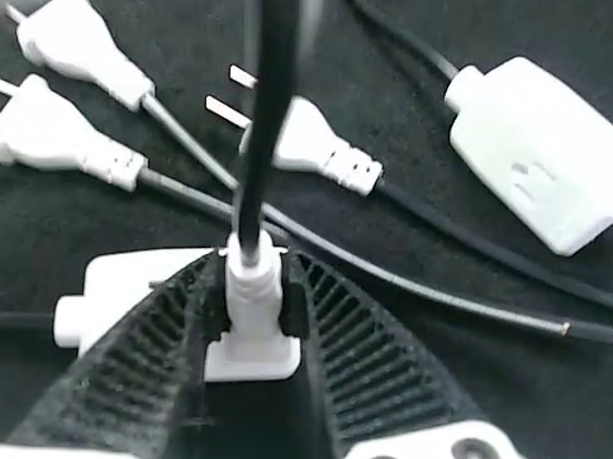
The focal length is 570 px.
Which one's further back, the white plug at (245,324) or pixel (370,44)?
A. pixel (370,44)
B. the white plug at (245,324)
A
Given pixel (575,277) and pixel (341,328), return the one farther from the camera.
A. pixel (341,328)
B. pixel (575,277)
B
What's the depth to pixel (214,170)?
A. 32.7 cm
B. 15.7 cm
B
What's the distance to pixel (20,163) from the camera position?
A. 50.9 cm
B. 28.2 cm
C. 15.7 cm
C
